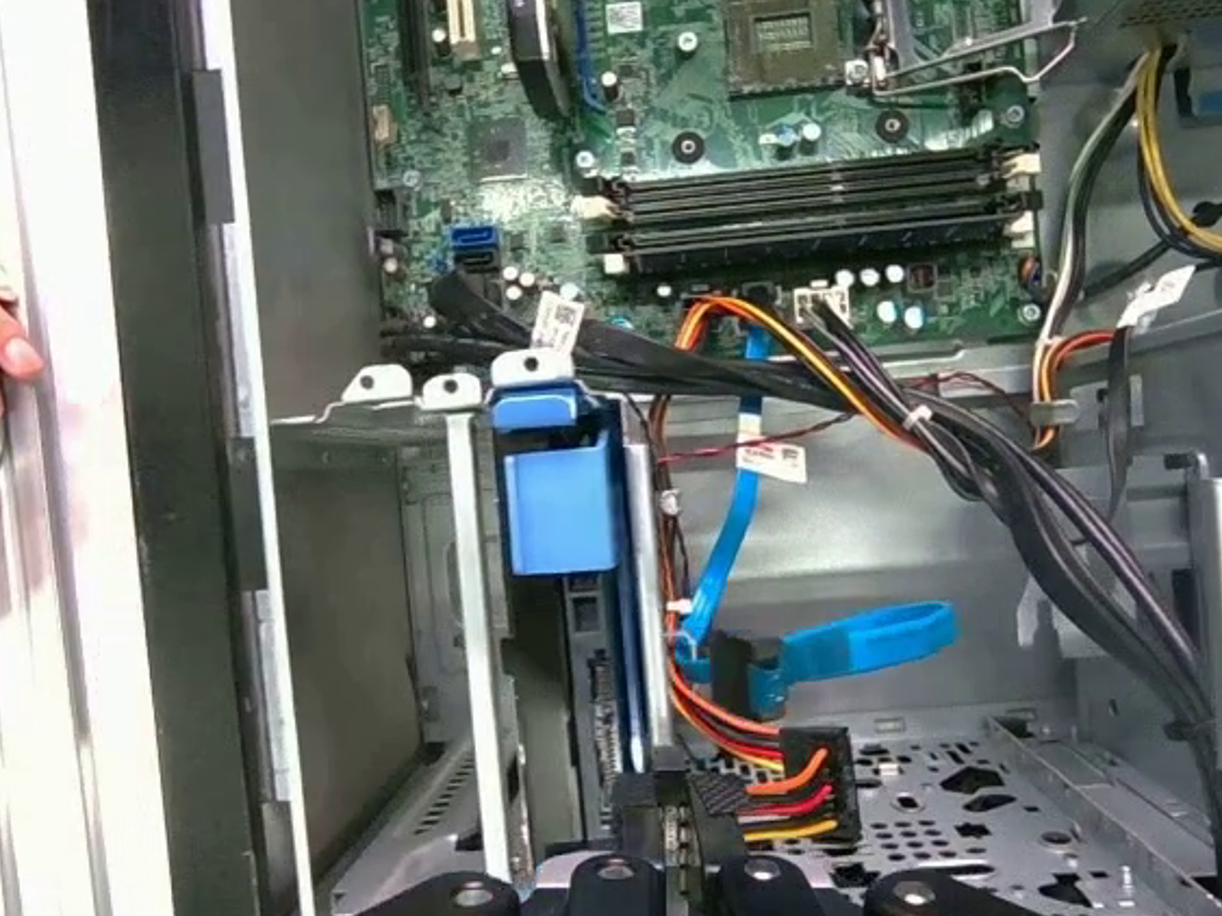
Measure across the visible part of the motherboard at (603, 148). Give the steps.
True size ≈ 24.2 cm
Endpoints: (372, 148), (1032, 148)
Size in the image = 1032 - 372 = 660 px
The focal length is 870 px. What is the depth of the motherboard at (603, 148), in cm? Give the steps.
Distance = focal length · true size / size in the image = 870 · 24.2 / 660 = 31.9 cm
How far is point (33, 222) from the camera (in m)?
0.359
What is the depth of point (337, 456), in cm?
27.3
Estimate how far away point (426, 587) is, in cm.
34.3
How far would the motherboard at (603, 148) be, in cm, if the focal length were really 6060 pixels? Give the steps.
Distance = focal length · true size / size in the image = 6060 · 24.2 / 660 = 222.2 cm
